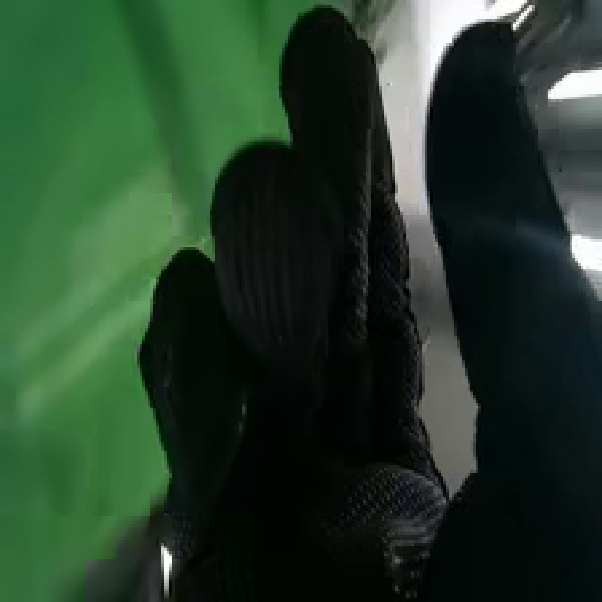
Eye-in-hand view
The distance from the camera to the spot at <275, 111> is 130 centimetres.
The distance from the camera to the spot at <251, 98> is 124 centimetres.
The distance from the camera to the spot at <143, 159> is 108 centimetres.
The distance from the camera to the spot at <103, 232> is 106 centimetres.
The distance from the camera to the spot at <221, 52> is 115 centimetres.
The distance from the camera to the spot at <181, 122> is 112 centimetres.
